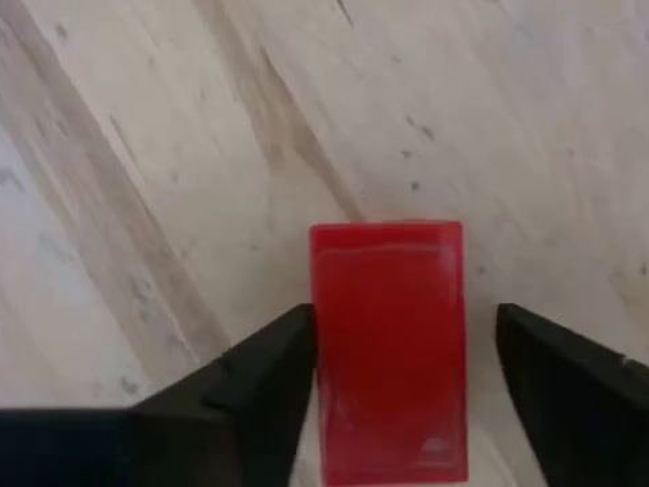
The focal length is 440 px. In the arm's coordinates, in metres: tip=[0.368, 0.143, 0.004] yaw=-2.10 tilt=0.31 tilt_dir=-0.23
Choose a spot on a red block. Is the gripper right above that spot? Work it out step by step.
Red block: pixel (388, 353)
Spot straight below the gripper: (405, 320)
Gap right in the image ~ -0.004 m
Gap up in the image ~ -0.006 m
Image right, in the arm's axes = (cos(yaw), sin(yaw)) = (cos(-2.10), sin(-2.10)) = (-0.505, -0.863)
Image up, in the arm's axes = (-sin(yaw), cos(yaw)) = (0.863, -0.505)
Move = gap right * image right + gap up * image up = -0.004 * (-0.505, -0.863) + (-0.006) * (0.863, -0.505) = (-0.003, 0.006) m
Goal = tip + move = (0.368, 0.143) + (-0.003, 0.006) = (0.365, 0.149) m
Distance to move = sqrt((-0.003)**2 + 0.006**2) = 0.007 m
Lined up (within 0.02 m)? 0.007 < 0.02, so yes
